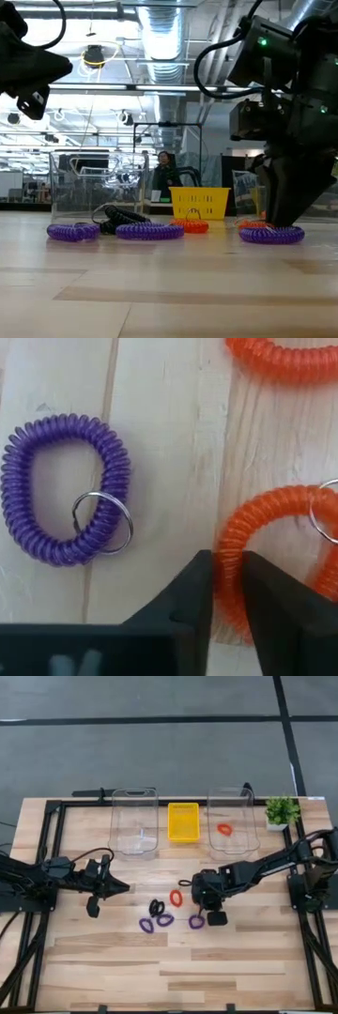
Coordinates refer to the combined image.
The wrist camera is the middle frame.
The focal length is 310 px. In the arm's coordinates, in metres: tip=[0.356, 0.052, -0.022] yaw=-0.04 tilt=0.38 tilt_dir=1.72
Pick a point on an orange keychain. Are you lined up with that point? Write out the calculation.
Orange keychain: at (291, 541)
Spot straight below the gripper: (229, 559)
Gap right in the image: about 0.022 m
Gap up in the image: about 0.007 m
Image right, in the arm's axes = (cos(yaw), sin(yaw)) = (cos(-0.04), sin(-0.04)) = (0.999, -0.040)
Image up, in the arm's axes = (-sin(yaw), cos(yaw)) = (0.040, 0.999)
Move = gap right * image right + gap up * image up = 0.022 * (0.999, -0.040) + 0.007 * (0.040, 0.999) = (0.022, 0.006) m
Goal = tip + move = (0.356, 0.052) + (0.022, 0.006) = (0.378, 0.058) m
Length of the move = sqrt(0.022^2 + 0.006^2) = 0.023 m
Lined up (within 0.02 m)? 0.023 >= 0.02, so no
